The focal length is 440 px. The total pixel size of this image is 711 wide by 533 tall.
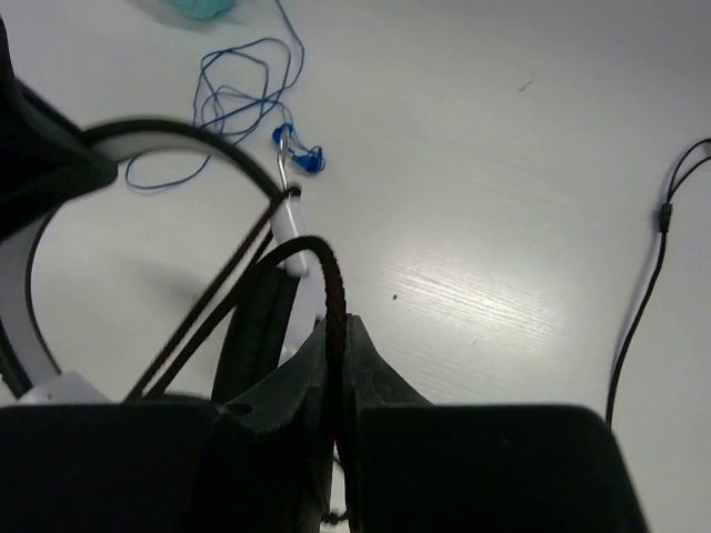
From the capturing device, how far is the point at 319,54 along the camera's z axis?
453mm

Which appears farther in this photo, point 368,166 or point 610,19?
point 610,19

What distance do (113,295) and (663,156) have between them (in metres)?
0.54

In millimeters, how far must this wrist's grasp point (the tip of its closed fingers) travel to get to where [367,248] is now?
257

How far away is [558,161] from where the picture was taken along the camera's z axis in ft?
1.40

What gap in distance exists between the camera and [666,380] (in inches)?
14.80

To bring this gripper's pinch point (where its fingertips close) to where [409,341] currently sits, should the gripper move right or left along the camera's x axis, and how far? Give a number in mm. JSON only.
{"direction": "right", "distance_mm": 50}

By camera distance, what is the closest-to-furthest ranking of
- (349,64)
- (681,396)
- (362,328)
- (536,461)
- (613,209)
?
(536,461), (362,328), (681,396), (613,209), (349,64)

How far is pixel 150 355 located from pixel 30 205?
8.65 inches

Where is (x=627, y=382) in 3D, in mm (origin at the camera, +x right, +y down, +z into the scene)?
(233, 97, 375)

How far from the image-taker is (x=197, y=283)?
39.3 centimetres

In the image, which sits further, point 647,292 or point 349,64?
point 349,64

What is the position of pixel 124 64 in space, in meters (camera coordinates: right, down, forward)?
(-0.240, -0.212, 0.448)

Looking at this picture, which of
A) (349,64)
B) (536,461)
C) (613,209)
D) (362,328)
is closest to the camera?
(536,461)

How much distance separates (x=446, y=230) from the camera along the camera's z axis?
0.41 metres

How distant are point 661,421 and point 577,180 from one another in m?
0.23

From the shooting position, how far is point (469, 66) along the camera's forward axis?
452mm

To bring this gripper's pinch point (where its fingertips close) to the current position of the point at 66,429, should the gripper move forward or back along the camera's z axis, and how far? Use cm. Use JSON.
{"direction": "back", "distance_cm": 11.6}

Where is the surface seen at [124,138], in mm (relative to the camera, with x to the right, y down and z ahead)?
(-107, -61, 201)

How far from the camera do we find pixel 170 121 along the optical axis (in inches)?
7.89

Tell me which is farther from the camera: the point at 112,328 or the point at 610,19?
the point at 610,19

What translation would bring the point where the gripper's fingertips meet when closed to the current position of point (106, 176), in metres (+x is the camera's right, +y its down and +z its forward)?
(-0.116, -0.065, 0.061)

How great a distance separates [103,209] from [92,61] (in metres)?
0.17

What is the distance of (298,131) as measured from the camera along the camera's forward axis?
432 millimetres

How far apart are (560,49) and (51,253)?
0.54 meters

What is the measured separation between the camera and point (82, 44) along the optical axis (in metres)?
0.45

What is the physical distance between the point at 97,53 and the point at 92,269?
0.763 feet
